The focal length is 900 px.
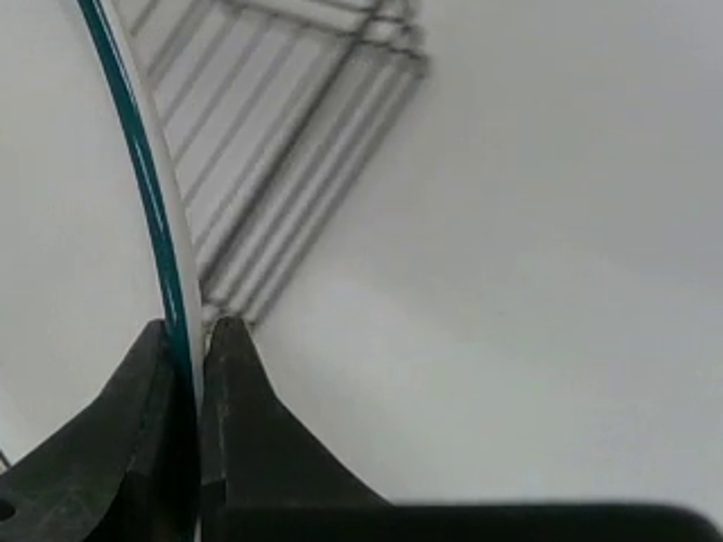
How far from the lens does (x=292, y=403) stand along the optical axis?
51.3cm

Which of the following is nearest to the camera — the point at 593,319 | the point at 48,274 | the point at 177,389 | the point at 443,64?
the point at 177,389

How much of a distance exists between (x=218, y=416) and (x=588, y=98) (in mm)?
449

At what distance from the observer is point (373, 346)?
506mm

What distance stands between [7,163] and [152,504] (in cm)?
16.4

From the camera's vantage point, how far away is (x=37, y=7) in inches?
7.35

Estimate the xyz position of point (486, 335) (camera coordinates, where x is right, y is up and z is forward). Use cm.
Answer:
(6.4, -3.3, 48.3)

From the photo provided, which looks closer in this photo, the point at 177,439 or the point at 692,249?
the point at 177,439

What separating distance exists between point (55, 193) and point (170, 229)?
0.098 meters

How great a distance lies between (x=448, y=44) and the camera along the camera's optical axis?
22.20 inches

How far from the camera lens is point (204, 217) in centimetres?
59.1

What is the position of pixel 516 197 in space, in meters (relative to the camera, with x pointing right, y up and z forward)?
(0.083, 0.041, 0.505)

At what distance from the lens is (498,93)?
535 millimetres

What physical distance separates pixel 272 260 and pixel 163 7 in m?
0.267

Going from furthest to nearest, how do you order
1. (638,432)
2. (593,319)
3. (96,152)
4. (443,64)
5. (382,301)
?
(443,64) → (382,301) → (593,319) → (638,432) → (96,152)

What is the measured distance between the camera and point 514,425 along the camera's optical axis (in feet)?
1.506

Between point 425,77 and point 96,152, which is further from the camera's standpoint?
point 425,77

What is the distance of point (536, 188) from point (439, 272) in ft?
0.227

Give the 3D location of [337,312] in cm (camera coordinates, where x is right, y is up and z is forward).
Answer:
(-1.5, -2.4, 52.4)

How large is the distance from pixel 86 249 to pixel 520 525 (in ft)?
0.605

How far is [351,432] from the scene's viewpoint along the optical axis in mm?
492

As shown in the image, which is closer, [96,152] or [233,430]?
[233,430]

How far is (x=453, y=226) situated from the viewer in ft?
1.688
